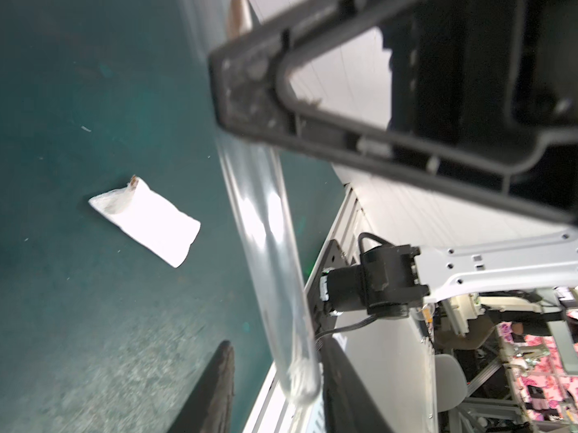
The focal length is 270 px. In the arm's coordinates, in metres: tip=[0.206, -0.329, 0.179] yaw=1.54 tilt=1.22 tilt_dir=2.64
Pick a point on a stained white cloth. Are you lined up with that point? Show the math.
Stained white cloth: at (133, 207)
Where the gripper would land if it went straight down: (88, 366)
Error right in the picture ≈ -0.005 m (measured parallel to the ground, though from here the point appears right of the landing spot)
Error up in the picture ≈ 0.109 m
Picture right, in the arm's axes = (cos(yaw), sin(yaw)) = (cos(1.54), sin(1.54)) = (0.031, 1.000)
Picture up, in the arm's axes = (-sin(yaw), cos(yaw)) = (-1.000, 0.031)
Move = error right × picture right + error up × picture up = -0.005 × (0.031, 1.000) + 0.109 × (-1.000, 0.031) = (-0.109, -0.002) m
Goal = tip + move = (0.206, -0.329) + (-0.109, -0.002) = (0.097, -0.331) m
Length of the move = √((-0.109)² + (-0.002)²) = 0.109 m
Lined up (within 0.02 m)? 0.109 ≥ 0.02, so no
